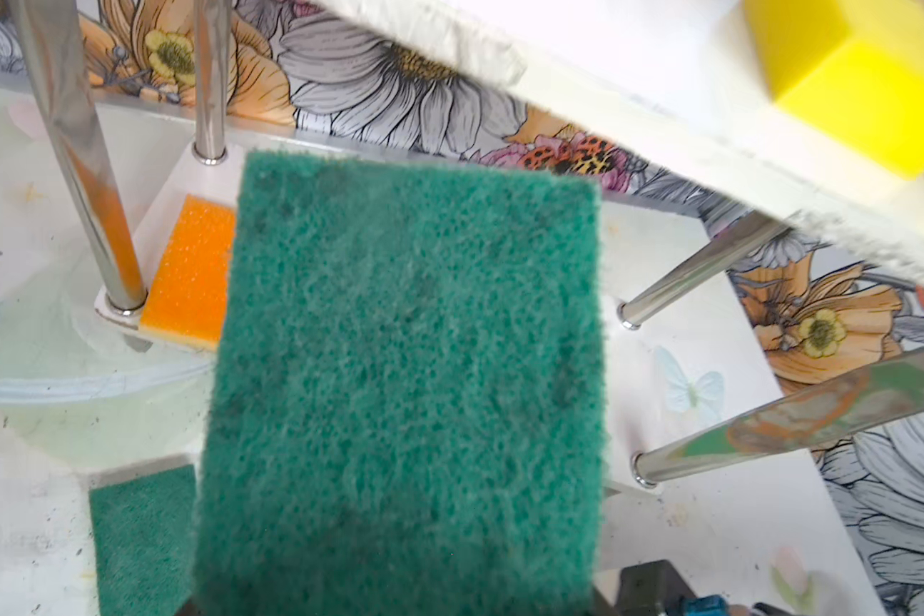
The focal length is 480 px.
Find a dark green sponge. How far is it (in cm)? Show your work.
Position in the image: (404, 426)
Edges: (202, 457), (603, 457)
Span in pixels = 603 - 202 = 401 px
True span ≈ 6.7 cm
Distance = focal length × true span / span in pixels = 480 × 6.7 / 401 = 8.0 cm
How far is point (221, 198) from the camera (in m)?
0.431
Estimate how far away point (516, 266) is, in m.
0.087
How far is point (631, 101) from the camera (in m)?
0.155
